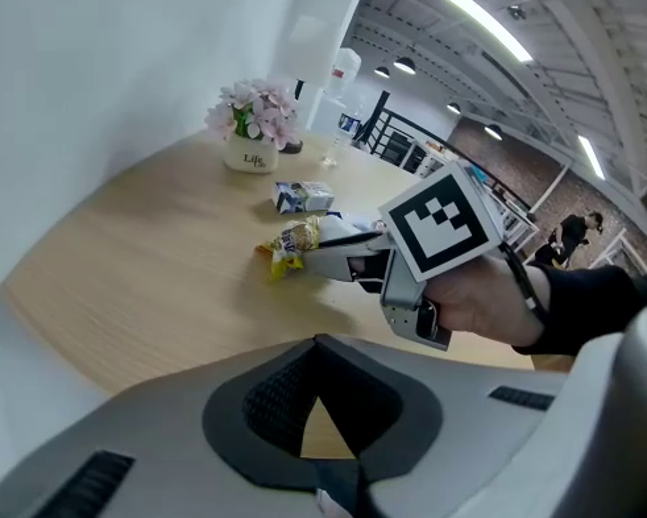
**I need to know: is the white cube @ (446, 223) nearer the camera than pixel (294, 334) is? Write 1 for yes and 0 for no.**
1

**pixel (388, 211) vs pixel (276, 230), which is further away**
Pixel (276, 230), by depth.

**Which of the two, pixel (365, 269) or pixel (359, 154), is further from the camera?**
Probably pixel (359, 154).

